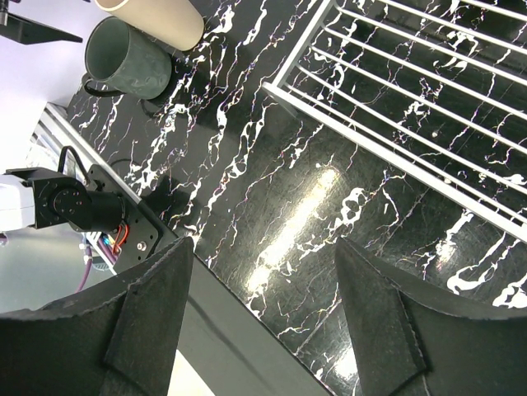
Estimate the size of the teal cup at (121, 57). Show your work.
Actual size ≈ 11.7 cm
Edges: (85, 55), (170, 60)
Size in pixels = sqrt((170 - 85)^2 + (60 - 55)^2) = 85 px
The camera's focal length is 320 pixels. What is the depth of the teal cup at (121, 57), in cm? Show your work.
Distance = focal length * actual size / size in pixels = 320 * 11.7 / 85 = 44.0 cm
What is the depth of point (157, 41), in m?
0.515
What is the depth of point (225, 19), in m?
0.457
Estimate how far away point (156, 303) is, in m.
0.100
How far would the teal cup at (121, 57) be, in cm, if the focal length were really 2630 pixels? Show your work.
Distance = focal length * actual size / size in pixels = 2630 * 11.7 / 85 = 362.0 cm
